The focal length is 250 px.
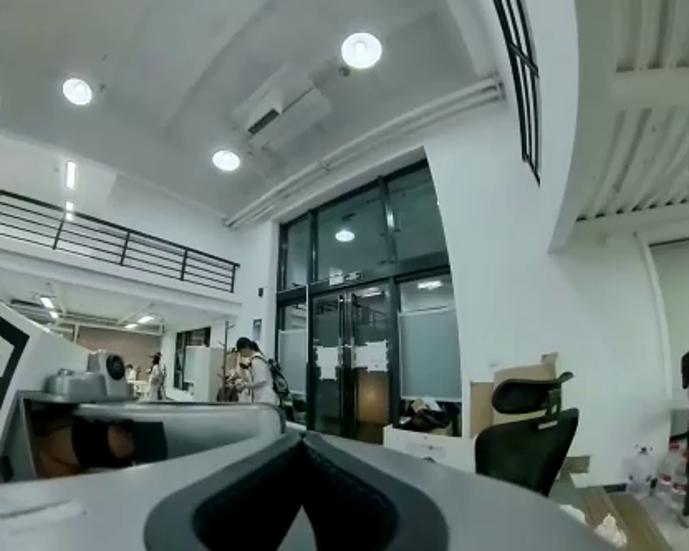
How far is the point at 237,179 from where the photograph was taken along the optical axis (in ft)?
18.333

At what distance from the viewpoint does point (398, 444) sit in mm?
2419

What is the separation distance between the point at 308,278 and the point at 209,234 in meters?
2.874

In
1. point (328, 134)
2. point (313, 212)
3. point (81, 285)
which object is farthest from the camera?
point (313, 212)

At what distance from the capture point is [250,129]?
11.877ft

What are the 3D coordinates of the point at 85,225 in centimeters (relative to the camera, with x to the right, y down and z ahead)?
(-485.6, -116.4, 332.6)

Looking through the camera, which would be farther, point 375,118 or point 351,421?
point 375,118

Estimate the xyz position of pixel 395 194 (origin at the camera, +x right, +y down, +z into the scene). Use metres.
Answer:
(0.917, -1.466, 4.512)

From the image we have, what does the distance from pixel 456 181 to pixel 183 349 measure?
7.600 metres

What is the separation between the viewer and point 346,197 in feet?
16.736

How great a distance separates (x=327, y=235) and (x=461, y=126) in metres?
3.104

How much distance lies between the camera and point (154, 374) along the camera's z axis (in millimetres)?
4592

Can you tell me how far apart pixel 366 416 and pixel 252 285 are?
377.4 centimetres

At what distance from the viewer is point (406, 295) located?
150.27 inches

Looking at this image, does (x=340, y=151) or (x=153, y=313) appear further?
(x=153, y=313)

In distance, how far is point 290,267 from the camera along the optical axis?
555.9 centimetres

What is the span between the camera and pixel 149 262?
412.5 cm

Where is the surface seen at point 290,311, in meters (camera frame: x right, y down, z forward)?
(-1.129, 0.758, 5.127)

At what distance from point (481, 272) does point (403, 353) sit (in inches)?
61.06

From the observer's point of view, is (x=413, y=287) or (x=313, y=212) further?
(x=313, y=212)

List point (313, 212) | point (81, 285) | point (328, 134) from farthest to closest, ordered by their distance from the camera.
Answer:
point (313, 212), point (328, 134), point (81, 285)

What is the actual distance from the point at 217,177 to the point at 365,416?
19.622 feet

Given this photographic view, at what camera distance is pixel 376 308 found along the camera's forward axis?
4.019 meters
